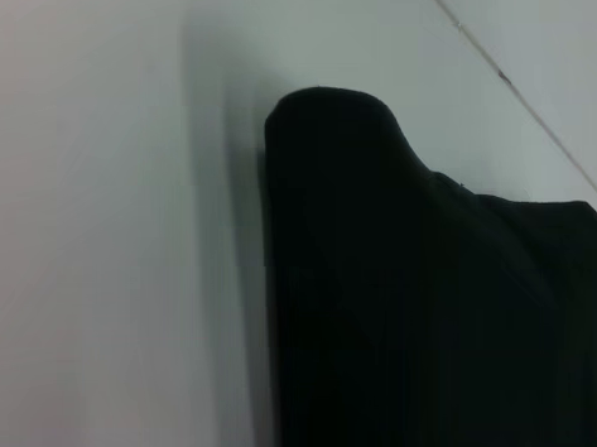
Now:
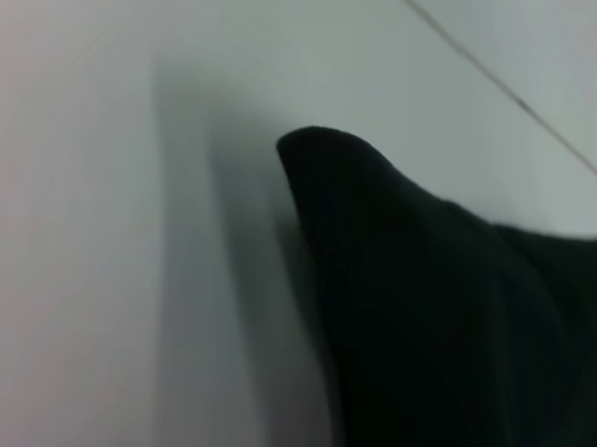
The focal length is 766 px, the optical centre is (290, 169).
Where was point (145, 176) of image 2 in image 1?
[115, 72]
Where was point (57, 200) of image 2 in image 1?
[15, 78]
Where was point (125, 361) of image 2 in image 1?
[79, 260]
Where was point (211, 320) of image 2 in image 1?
[175, 233]
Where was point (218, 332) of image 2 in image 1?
[182, 248]
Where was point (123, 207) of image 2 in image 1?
[87, 100]
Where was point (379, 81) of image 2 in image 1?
[365, 27]
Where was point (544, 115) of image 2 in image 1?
[523, 93]
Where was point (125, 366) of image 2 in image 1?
[78, 266]
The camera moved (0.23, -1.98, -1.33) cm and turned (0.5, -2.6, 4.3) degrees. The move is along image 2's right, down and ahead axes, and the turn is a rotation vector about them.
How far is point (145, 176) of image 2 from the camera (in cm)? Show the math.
Match in image 1: (115, 72)
Lens distortion: small
With the camera's turn undone = (115, 72) rotated by (-0.5, 2.6, -4.3) degrees = (145, 92)
Parallax in y = 92 - 176 = -84 px
Pixels from centre = 92 - 169 = -77 px
Depth = (focal length * move down - pixels from centre * move ahead) / parallax = (766 * (-1.98) - (-77) * (-1.33)) / (-84) = (-1516.68 - 102.41) / (-84) = -1619.09 / (-84) = 19.3 cm
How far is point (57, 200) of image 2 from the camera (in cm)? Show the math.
Match in image 1: (15, 78)
Lens distortion: small
With the camera's turn undone = (15, 78) rotated by (-0.5, 2.6, -4.3) degrees = (48, 105)
Parallax in y = 105 - 200 = -95 px
Pixels from centre = 105 - 169 = -64 px
Depth = (focal length * move down - pixels from centre * move ahead) / parallax = (766 * (-1.98) - (-64) * (-1.33)) / (-95) = (-1516.68 - 85.12) / (-95) = -1601.8 / (-95) = 16.9 cm
